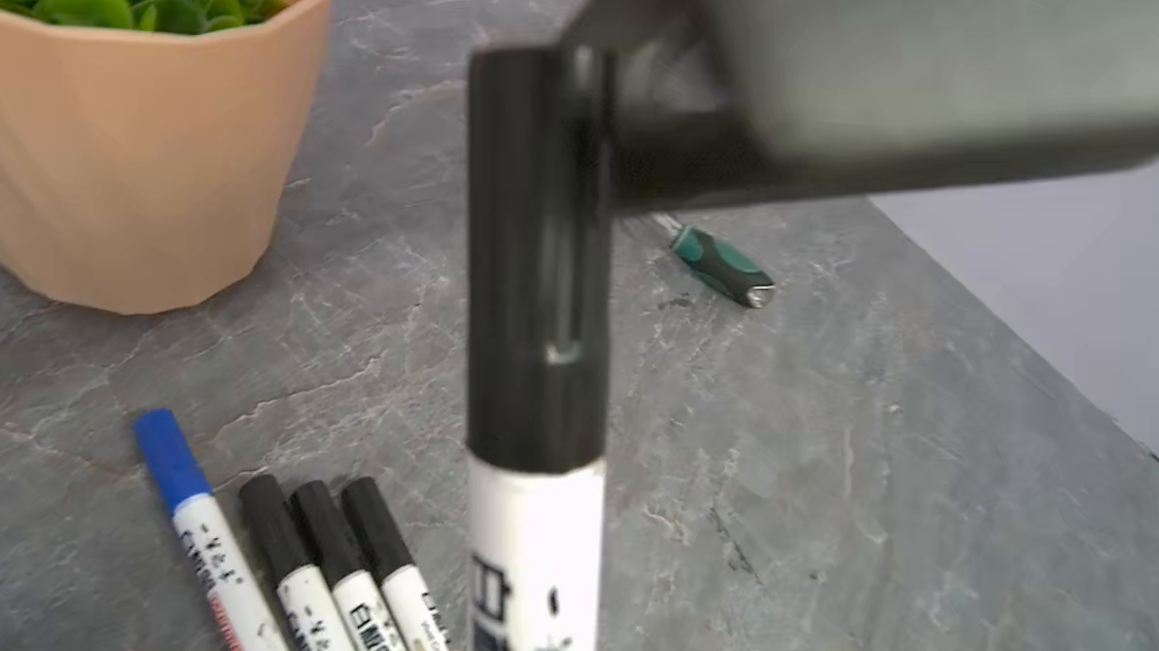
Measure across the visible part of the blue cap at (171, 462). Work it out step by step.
Actual span ≈ 3.3 cm
Opposite edges: (147, 413), (189, 498)
Apparent span = √((189 - 147)² + (498 - 413)²) = 95 px
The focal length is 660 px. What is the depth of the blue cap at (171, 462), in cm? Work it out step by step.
Depth = focal length × actual span / apparent span = 660 × 3.3 / 95 = 22.9 cm
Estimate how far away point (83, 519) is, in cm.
21.0
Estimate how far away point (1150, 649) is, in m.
0.34
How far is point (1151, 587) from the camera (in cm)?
37.0
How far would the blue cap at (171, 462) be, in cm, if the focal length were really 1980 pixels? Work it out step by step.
Depth = focal length × actual span / apparent span = 1980 × 3.3 / 95 = 68.8 cm
